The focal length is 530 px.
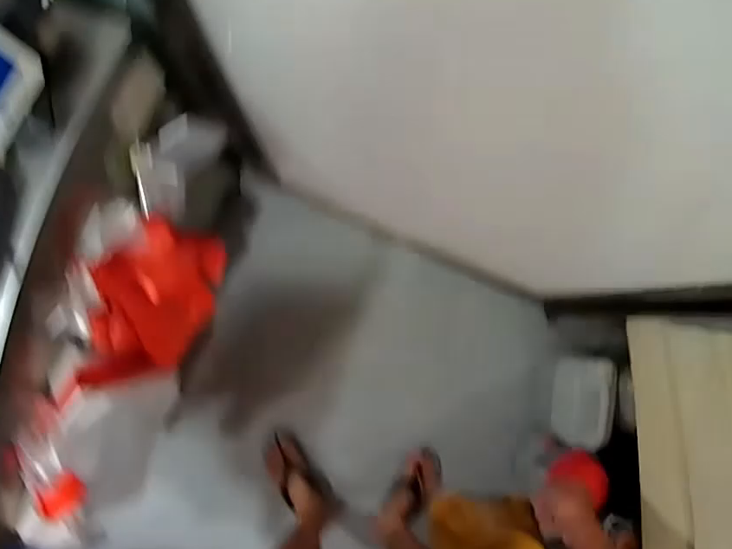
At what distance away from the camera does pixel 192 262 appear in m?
0.778

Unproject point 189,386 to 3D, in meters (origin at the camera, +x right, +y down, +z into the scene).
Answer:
(-0.459, 0.281, 1.293)

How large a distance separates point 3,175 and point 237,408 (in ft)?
3.067

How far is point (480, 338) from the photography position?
1.356 m

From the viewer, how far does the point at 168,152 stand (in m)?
0.718

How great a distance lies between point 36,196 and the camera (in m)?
0.511

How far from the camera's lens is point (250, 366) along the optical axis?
1.320 meters

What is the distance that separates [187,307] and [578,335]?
3.324 feet

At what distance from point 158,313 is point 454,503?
0.901 meters

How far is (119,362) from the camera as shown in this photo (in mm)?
707

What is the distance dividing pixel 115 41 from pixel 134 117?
5.03 inches

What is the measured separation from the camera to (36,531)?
637 millimetres

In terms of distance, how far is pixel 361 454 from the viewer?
127.3cm

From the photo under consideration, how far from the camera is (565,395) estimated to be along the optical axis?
1.106 meters

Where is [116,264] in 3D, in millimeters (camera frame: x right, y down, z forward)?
(-350, -14, 683)

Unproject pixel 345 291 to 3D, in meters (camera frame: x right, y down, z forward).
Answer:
(-0.050, 0.042, 1.315)
